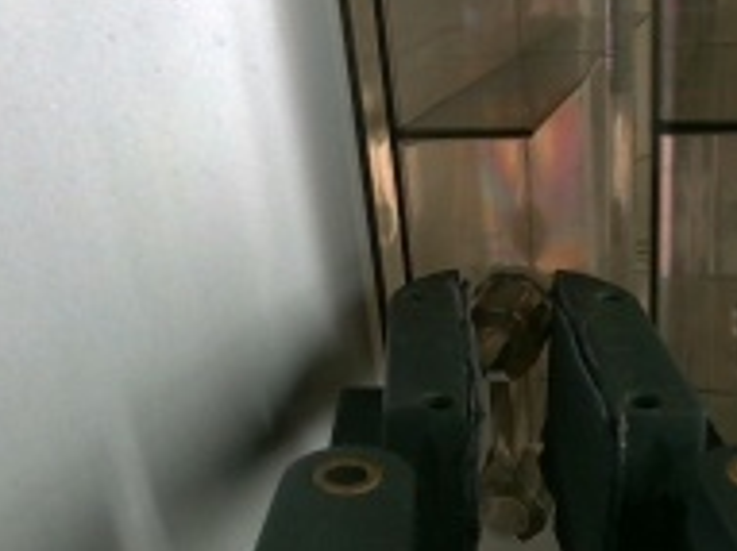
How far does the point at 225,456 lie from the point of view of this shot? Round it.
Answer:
The camera sees the point at 225,456 at a depth of 9 cm.
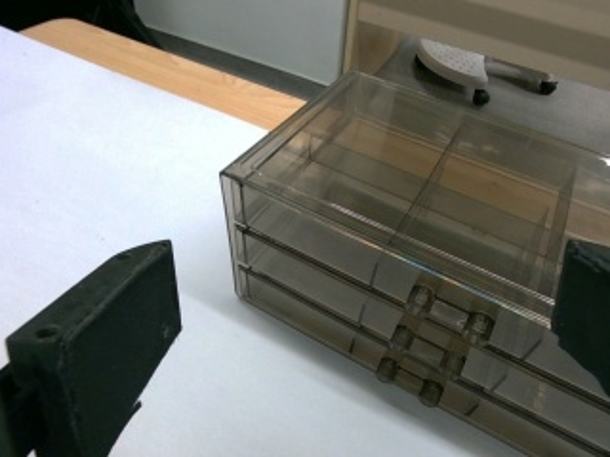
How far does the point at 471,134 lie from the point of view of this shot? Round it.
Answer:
The camera sees the point at 471,134 at a depth of 24 cm.
